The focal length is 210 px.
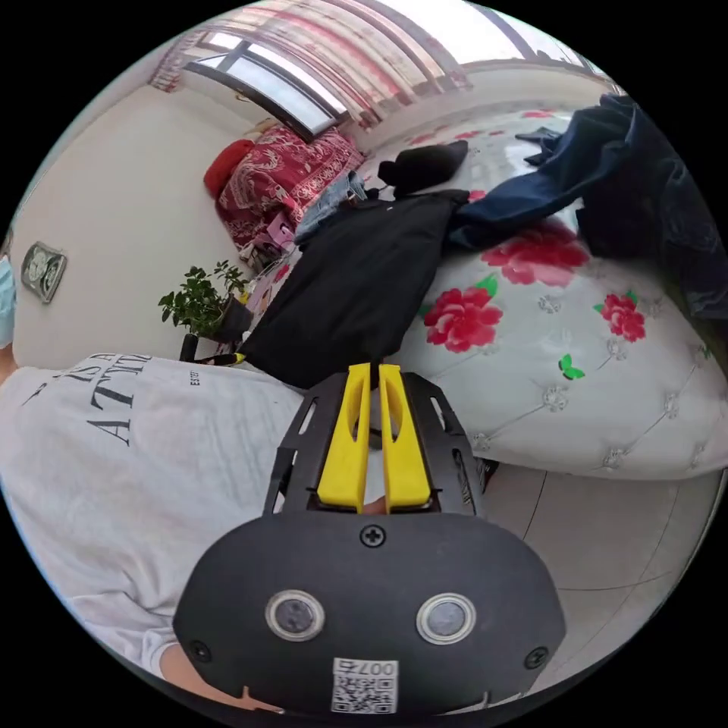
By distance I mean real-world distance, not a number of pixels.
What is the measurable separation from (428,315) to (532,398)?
267 mm

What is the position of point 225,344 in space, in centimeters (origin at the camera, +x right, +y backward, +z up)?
(-89.6, -124.5, 18.7)

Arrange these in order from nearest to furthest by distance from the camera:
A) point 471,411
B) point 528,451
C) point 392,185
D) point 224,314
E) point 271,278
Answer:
point 528,451
point 471,411
point 392,185
point 224,314
point 271,278

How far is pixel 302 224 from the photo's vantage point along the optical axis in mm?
922

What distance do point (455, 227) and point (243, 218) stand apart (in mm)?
1774

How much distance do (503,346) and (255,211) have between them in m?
1.835

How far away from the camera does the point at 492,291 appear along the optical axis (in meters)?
0.361

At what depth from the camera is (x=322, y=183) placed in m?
1.268

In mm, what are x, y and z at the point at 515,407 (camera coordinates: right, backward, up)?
(235, -275, -53)

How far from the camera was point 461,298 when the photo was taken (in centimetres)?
40.3

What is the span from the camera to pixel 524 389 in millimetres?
273

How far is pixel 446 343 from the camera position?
39.2cm

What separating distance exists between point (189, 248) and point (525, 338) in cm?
214.4

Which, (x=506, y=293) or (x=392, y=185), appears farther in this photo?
(x=392, y=185)

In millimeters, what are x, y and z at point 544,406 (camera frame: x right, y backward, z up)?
(270, -245, -50)

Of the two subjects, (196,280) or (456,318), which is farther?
(196,280)

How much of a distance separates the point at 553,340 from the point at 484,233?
28.7cm

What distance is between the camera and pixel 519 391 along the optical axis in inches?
10.90

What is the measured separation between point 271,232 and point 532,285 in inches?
61.06

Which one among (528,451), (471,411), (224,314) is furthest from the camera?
(224,314)

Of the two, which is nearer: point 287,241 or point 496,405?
point 496,405

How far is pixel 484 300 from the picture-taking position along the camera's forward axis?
36.8cm

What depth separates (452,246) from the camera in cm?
45.6
